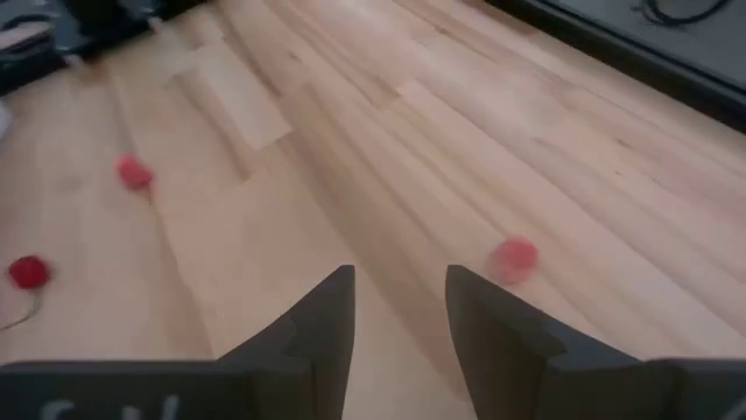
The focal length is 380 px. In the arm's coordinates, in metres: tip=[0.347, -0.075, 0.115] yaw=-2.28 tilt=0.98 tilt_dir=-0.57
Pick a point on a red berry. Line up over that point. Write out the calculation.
Red berry: pixel (27, 270)
Where the gripper would land: (433, 373)
Offset right in the image ~ -0.292 m
Offset up in the image ~ 0.075 m
Image right, in the arm's axes = (cos(yaw), sin(yaw)) = (cos(-2.28), sin(-2.28)) = (-0.651, -0.759)
Image up, in the arm's axes = (-sin(yaw), cos(yaw)) = (0.759, -0.651)
Move = offset right * image right + offset up * image up = -0.292 * (-0.651, -0.759) + 0.075 * (0.759, -0.651) = (0.247, 0.173) m
Target = tip + move = (0.347, -0.075) + (0.247, 0.173) = (0.594, 0.098) m
Distance to move = sqrt(0.247**2 + 0.173**2) = 0.302 m
Lined up before the move (within 0.02 m)? 0.302 >= 0.02, so no
